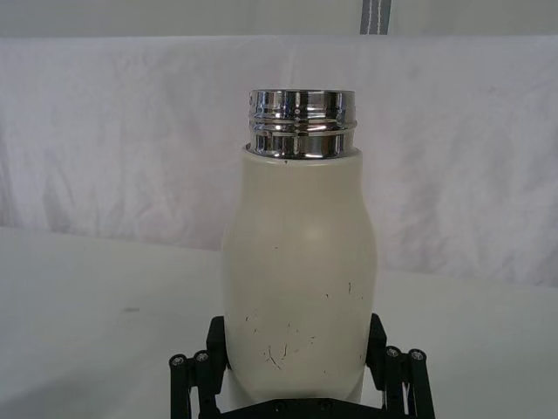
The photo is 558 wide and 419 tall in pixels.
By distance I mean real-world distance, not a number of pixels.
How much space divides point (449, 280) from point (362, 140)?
225 mm

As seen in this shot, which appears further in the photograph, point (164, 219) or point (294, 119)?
point (164, 219)

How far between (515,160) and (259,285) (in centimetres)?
47.8

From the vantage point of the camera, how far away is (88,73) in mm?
540

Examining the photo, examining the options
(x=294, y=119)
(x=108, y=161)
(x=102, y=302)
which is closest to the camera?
(x=294, y=119)

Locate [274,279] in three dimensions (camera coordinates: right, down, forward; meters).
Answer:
(-0.003, 0.023, 0.122)

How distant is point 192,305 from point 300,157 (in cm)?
32.1

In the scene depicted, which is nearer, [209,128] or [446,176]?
[446,176]

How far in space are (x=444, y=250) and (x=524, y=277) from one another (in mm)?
121

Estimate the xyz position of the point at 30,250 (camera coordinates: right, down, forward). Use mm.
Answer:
(-383, 53, 516)

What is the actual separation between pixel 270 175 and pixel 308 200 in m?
0.01

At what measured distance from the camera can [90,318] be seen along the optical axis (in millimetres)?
365

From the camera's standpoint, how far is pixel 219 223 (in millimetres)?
575

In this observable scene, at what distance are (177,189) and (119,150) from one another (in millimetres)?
117

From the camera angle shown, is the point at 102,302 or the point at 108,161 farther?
the point at 108,161

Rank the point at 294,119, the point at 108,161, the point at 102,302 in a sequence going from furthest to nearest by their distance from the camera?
1. the point at 108,161
2. the point at 102,302
3. the point at 294,119

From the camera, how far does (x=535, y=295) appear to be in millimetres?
421

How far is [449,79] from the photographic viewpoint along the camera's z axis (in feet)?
1.47

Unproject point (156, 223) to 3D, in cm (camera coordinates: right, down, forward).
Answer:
(-22.1, 1.6, 60.2)

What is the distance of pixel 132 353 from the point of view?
12.53 inches

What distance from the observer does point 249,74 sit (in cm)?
48.8

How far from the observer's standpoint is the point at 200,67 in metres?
0.50

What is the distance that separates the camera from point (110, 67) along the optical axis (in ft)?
1.74
